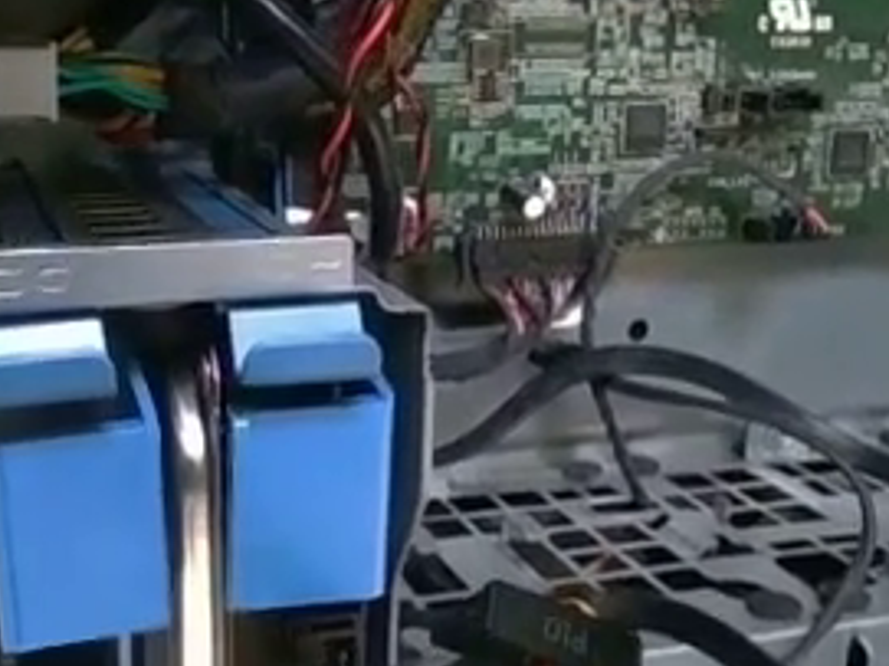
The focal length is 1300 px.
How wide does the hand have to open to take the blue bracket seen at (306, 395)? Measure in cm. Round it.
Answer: 2 centimetres
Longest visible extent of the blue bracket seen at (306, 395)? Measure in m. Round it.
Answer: 0.04 metres
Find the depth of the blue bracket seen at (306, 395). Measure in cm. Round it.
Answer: 16 centimetres
